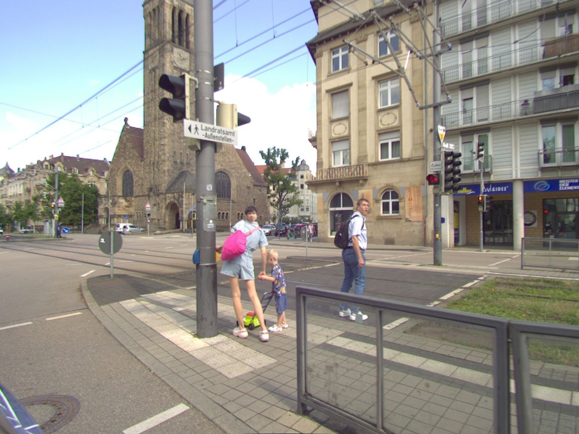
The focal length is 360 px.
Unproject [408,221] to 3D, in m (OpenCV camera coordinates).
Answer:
(7.81, 0.27, 23.76)

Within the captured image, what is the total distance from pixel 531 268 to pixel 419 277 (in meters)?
4.41

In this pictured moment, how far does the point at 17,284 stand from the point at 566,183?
2378cm

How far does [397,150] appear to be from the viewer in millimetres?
24985

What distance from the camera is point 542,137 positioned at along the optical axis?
19.5m

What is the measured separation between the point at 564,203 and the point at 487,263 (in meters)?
18.8

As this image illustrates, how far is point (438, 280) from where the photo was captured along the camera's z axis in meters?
8.75

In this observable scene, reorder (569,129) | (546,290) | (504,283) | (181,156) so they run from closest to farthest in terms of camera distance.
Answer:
(546,290) < (504,283) < (569,129) < (181,156)

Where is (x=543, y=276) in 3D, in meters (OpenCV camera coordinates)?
(6.15, 1.39, 8.76)

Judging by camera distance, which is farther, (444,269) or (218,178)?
(218,178)

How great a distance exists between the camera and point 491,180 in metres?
22.9

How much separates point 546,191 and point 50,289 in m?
25.9

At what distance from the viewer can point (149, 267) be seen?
473 inches

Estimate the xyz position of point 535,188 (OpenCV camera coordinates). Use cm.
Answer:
(1349, -151, 1982)

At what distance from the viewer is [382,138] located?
25.2 meters

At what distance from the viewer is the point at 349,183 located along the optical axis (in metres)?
26.6

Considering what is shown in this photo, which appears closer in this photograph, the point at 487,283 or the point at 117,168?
the point at 487,283

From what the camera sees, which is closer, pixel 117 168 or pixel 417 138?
pixel 417 138

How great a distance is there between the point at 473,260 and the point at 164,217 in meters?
55.8

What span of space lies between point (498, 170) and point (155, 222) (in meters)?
55.9

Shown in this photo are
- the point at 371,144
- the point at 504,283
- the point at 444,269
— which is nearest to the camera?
the point at 504,283

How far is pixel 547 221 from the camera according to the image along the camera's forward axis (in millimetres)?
22792

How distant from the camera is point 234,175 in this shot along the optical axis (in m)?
76.7
